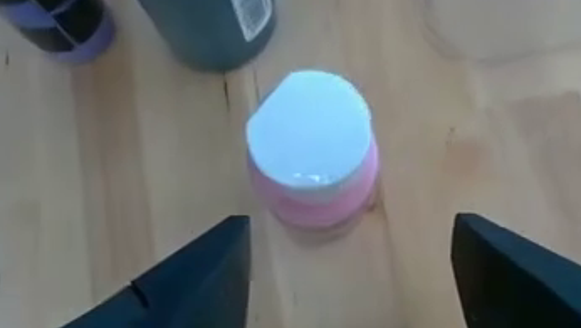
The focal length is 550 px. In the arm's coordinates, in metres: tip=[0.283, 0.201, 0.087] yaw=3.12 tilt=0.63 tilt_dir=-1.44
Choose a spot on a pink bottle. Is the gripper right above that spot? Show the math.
Pink bottle: at (311, 143)
Going straight down, the gripper lands at: (369, 267)
Error right in the image ≈ -0.010 m
Error up in the image ≈ 0.020 m
Image right, in the arm's axes = (cos(yaw), sin(yaw)) = (cos(3.12), sin(3.12)) = (-1.000, 0.022)
Image up, in the arm's axes = (-sin(yaw), cos(yaw)) = (-0.022, -1.000)
Move = error right · image right + error up · image up = -0.010 · (-1.000, 0.022) + 0.020 · (-0.022, -1.000) = (0.010, -0.020) m
Target = tip + move = (0.283, 0.201) + (0.010, -0.020) = (0.293, 0.181) m
Length of the move = √(0.010² + (-0.020)²) = 0.022 m
Lined up (within 0.02 m)? 0.022 ≥ 0.02, so no
